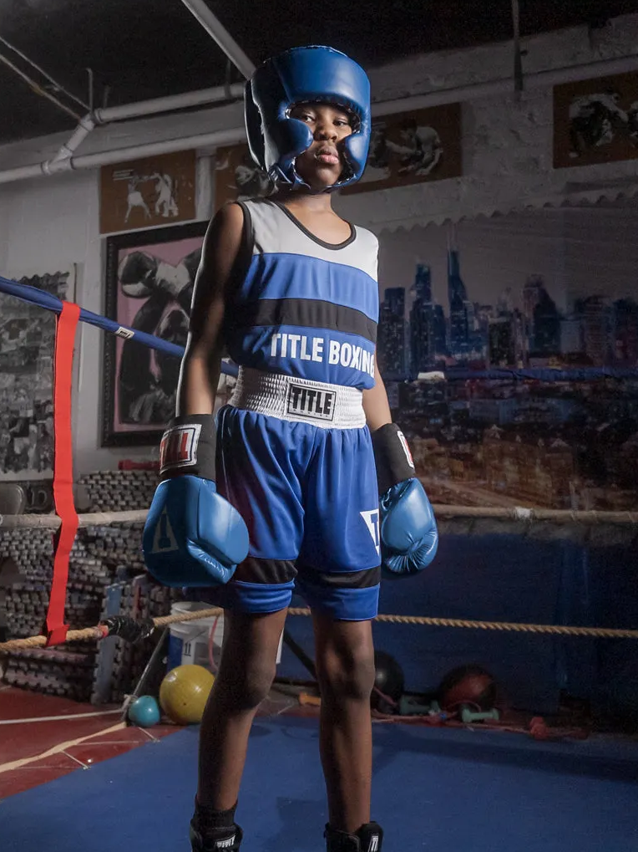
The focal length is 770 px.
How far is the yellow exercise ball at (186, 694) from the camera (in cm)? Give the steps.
Edges: (186, 664), (186, 725)
Actual size ≈ 23.5 cm
Size in pixels = 725 − 664 = 61 px
Depth = focal length × actual size / size in pixels = 770 × 23.5 / 61 = 296.6 cm
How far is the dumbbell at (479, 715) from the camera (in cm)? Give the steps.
Edges: (460, 715), (499, 715)
Actual size ≈ 15.4 cm
Size in pixels = 499 − 460 = 39 px
Depth = focal length × actual size / size in pixels = 770 × 15.4 / 39 = 304.1 cm
